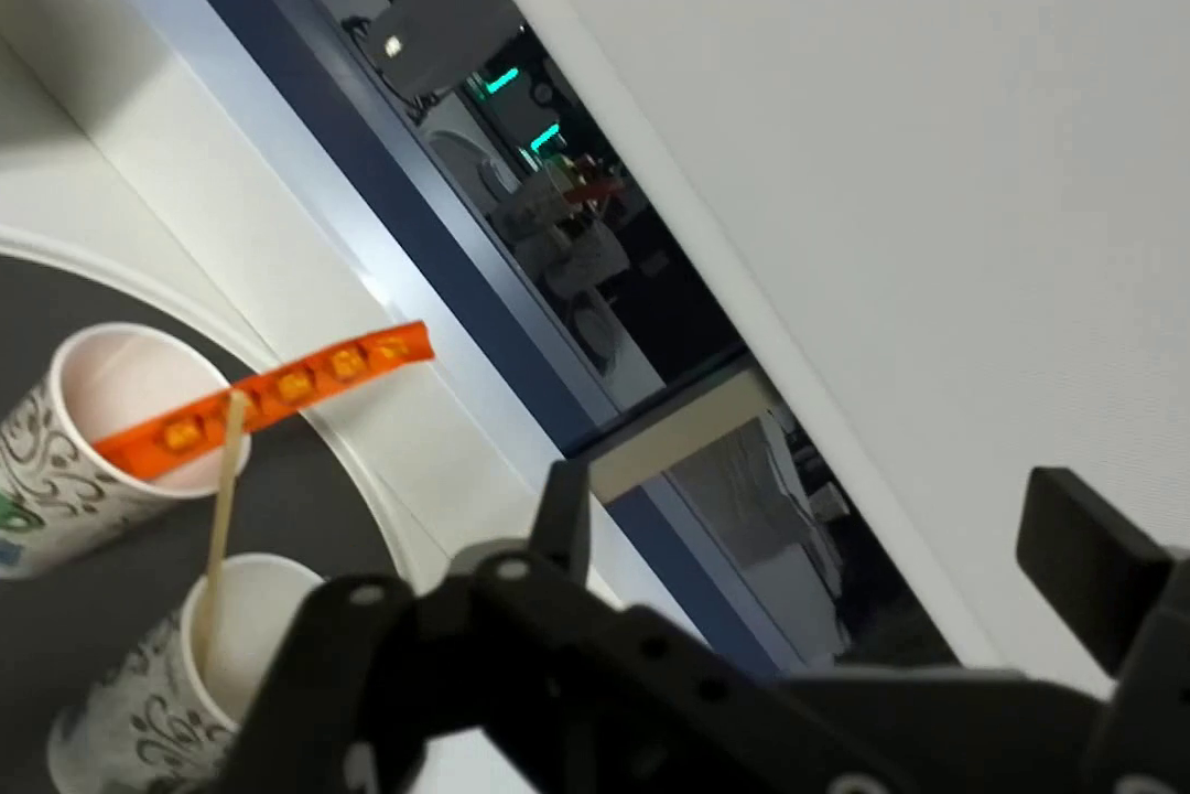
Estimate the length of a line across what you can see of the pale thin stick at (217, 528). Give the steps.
True size ≈ 13.2 cm
Endpoints: (198, 669), (237, 390)
Apparent size = √((237 − 198)² + (669 − 390)²) = 282 px
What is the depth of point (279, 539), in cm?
54.2
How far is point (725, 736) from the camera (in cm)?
7.6
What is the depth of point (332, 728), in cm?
8.4
